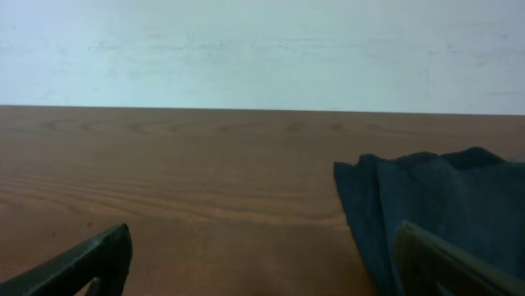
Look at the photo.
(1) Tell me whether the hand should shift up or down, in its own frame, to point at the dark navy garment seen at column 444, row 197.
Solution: Down
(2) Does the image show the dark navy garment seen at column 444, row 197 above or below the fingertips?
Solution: Above
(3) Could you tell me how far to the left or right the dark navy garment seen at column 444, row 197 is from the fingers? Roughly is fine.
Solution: 23 cm to the right
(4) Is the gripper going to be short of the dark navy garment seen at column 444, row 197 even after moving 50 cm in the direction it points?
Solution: No
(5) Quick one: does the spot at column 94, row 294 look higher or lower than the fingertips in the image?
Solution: Lower
